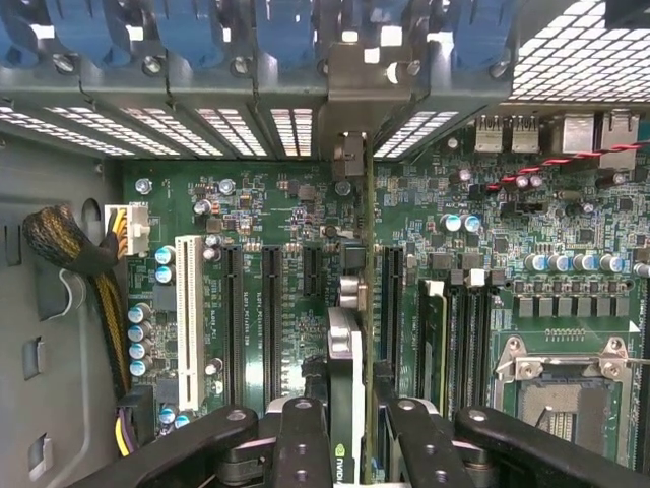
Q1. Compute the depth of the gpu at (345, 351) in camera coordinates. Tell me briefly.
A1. Looks like 13.8 centimeters.

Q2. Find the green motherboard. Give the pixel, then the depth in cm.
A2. (253, 215), 20.3 centimeters

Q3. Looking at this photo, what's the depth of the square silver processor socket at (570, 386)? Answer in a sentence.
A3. The depth is 21.3 centimeters.

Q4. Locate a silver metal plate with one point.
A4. (355, 90)

